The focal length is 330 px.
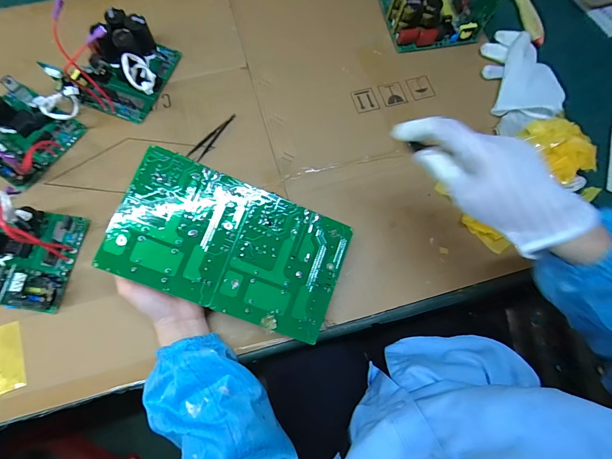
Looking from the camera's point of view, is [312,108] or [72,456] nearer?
[312,108]

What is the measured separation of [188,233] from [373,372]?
1.183 feet

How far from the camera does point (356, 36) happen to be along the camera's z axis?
0.548 m

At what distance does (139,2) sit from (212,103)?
0.735 ft

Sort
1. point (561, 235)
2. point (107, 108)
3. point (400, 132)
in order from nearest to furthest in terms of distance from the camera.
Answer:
point (561, 235) < point (400, 132) < point (107, 108)

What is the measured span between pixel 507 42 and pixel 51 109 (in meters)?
0.685

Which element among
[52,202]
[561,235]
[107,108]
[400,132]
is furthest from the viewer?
[107,108]

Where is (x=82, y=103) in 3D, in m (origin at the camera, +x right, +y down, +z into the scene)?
(-0.329, -0.185, 0.460)

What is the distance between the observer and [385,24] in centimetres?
55.1

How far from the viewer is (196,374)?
32.6 cm

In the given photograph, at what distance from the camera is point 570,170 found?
449mm

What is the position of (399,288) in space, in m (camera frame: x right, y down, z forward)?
(0.120, 0.077, 0.435)

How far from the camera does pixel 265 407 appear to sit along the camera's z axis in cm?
35.7

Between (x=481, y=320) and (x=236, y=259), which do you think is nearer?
(x=236, y=259)

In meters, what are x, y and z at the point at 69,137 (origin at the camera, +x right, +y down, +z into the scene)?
(-0.336, -0.131, 0.444)

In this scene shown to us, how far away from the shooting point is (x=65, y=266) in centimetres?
38.5

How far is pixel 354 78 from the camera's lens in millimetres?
520

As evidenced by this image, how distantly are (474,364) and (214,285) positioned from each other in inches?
14.51

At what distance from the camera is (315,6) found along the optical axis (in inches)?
22.35

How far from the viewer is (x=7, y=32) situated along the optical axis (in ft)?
1.608

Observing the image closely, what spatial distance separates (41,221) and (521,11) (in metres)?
0.823

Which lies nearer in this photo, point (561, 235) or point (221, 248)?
point (561, 235)

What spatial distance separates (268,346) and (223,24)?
506mm
